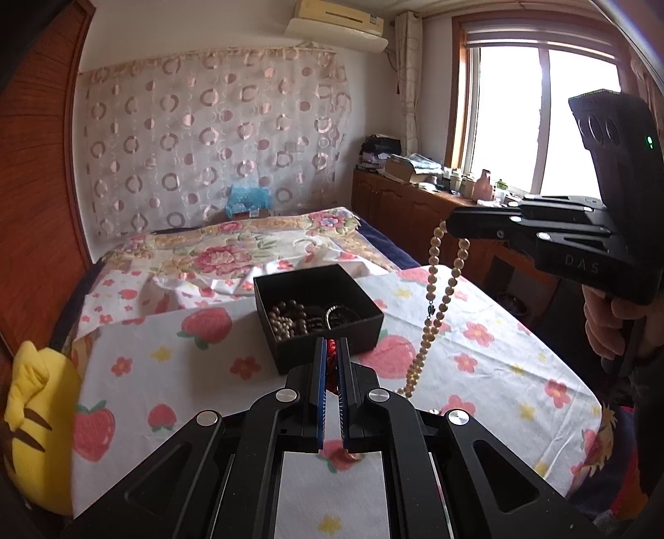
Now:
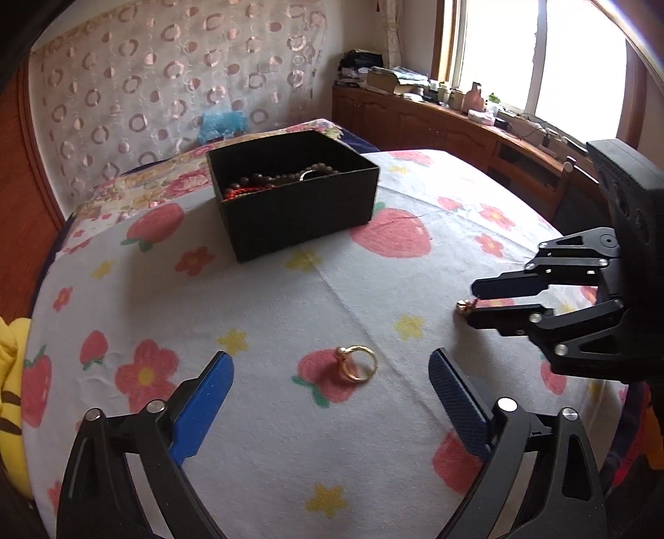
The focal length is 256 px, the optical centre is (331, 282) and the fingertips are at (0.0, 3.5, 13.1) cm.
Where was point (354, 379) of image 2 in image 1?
[353, 458]
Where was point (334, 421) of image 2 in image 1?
[338, 480]
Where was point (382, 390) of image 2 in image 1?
[369, 464]
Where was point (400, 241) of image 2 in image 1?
[394, 365]
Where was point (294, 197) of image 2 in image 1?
[323, 339]
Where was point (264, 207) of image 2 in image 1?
[302, 344]
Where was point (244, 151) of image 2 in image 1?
[282, 279]
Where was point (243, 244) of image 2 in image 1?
[284, 364]
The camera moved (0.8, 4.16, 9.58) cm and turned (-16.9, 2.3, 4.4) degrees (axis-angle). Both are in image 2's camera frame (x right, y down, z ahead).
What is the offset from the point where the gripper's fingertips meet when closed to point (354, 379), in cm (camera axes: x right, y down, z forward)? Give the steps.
Same point in image 1: (353, 458)
Lens distortion: too large to triangulate
Depth by eye ≈ 13.6 cm
Right of the camera ≈ 1.3 cm
Down from the camera ≈ 5.5 cm
Offset = (right, down, depth) − fingertips = (1.3, 5.5, 13.6) − (0.0, 3.5, 13.1) = (1.3, 2.0, 0.5) cm
Would closing now pinch that exact spot? no
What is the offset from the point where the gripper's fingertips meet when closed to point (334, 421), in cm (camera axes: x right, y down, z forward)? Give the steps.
Same point in image 1: (338, 480)
Lens distortion: too large to triangulate
Depth by eye ≈ 12.1 cm
Right of the camera ≈ 0.1 cm
Down from the camera ≈ 7.4 cm
Offset = (right, down, depth) − fingertips = (0.1, 7.4, 12.1) − (0.0, 3.5, 13.1) = (0.1, 3.9, -1.0) cm
Would closing now pinch that exact spot? no
